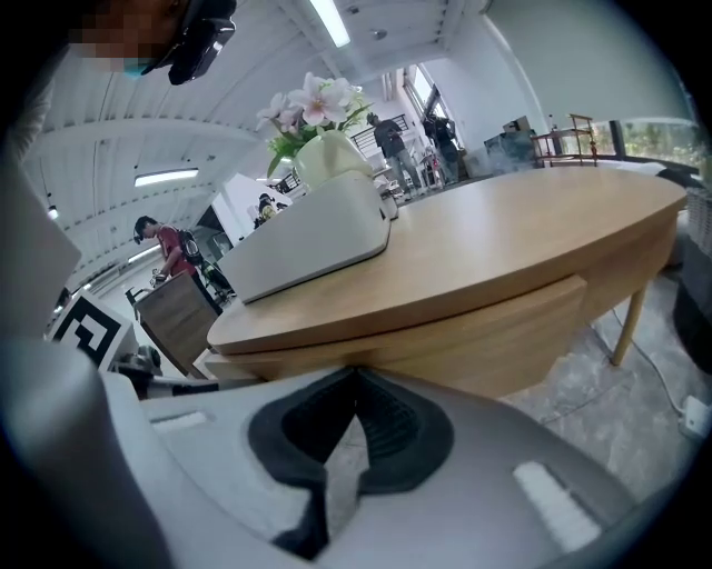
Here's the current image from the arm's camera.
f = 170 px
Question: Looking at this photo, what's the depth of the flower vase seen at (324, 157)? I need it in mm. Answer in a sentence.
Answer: It's 178mm away.

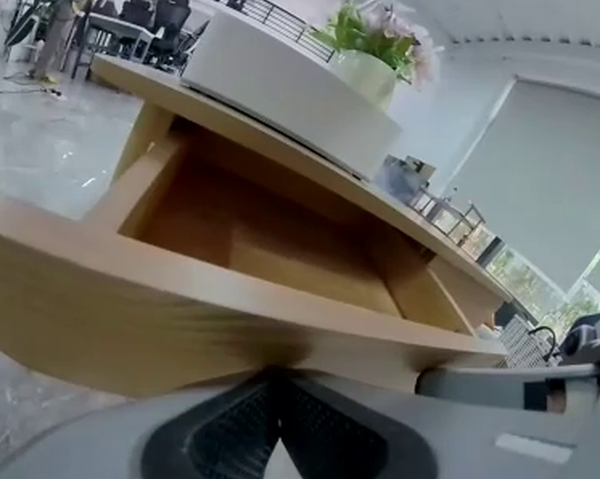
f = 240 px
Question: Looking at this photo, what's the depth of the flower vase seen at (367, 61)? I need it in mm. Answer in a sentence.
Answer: It's 293mm away.

